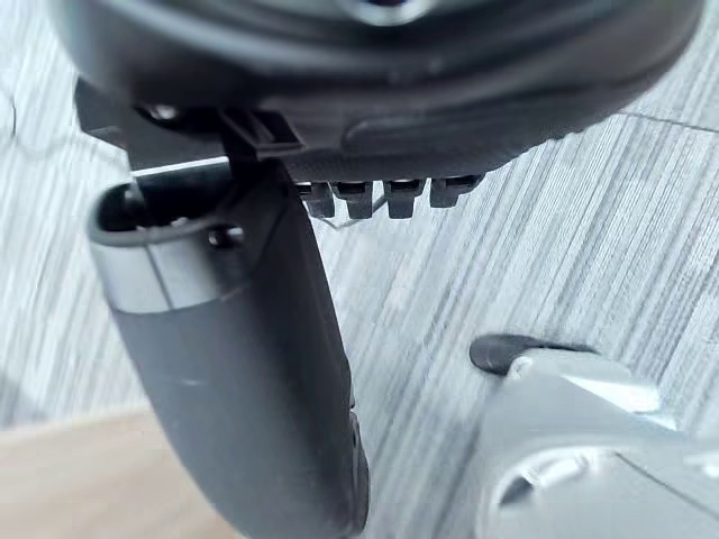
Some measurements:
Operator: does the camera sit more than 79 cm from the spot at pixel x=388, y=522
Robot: no
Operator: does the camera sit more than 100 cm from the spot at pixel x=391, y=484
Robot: no
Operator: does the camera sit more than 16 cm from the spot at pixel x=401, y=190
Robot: no
